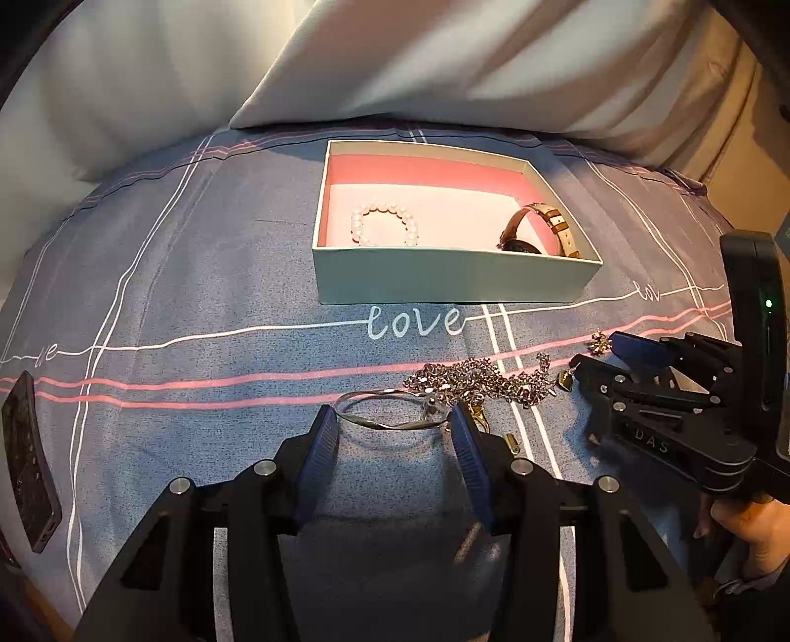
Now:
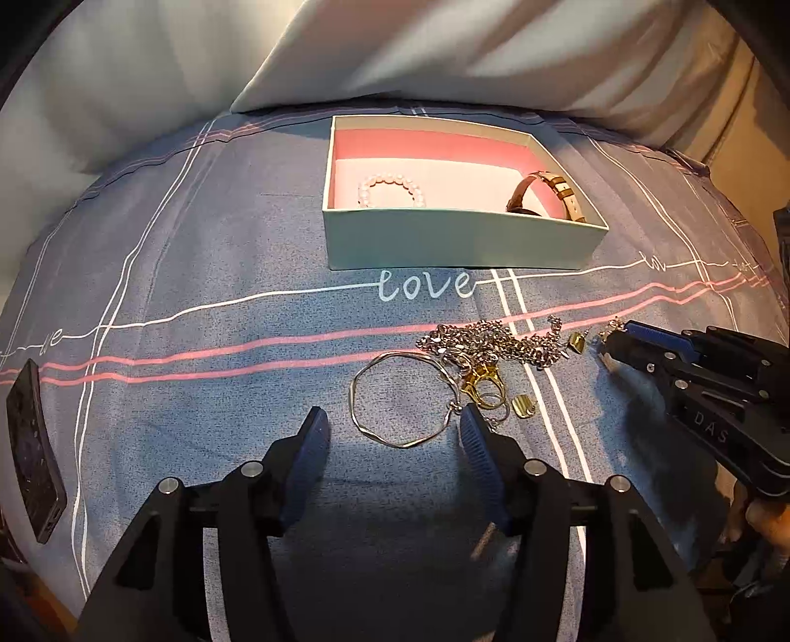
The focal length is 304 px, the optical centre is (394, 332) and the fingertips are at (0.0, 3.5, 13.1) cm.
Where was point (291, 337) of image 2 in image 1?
[280, 373]
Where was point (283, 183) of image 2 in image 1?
[277, 209]
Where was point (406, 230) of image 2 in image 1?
[396, 269]
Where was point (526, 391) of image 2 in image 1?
[512, 429]
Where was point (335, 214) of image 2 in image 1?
[325, 253]
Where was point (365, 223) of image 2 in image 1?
[355, 262]
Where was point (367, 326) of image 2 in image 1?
[355, 364]
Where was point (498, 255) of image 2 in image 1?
[490, 291]
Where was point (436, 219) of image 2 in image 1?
[427, 258]
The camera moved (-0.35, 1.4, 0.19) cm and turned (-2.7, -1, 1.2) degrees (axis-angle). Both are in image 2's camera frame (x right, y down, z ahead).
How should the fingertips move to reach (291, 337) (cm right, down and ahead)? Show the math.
Same point in image 1: (280, 373)
Lens distortion: too large to triangulate
Depth by eye ≈ 16.1 cm
Right of the camera ≈ -5.7 cm
Down from the camera ≈ 0.3 cm
From the fingertips = (right, down, depth) - fingertips = (-5.7, 0.3, 16.1) - (0.0, 3.5, 13.1) = (-5.7, -3.2, 3.0) cm
If I closed now, would that point be between the fingertips? no
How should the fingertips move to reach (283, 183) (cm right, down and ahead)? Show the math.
Same point in image 1: (277, 209)
Lens distortion: too large to triangulate
Depth by eye ≈ 23.6 cm
Right of the camera ≈ -10.0 cm
Down from the camera ≈ -13.3 cm
From the fingertips = (right, down, depth) - fingertips = (-10.0, -13.3, 23.6) - (0.0, 3.5, 13.1) = (-10.0, -16.8, 10.5) cm
If I closed now, would that point be between the fingertips? no
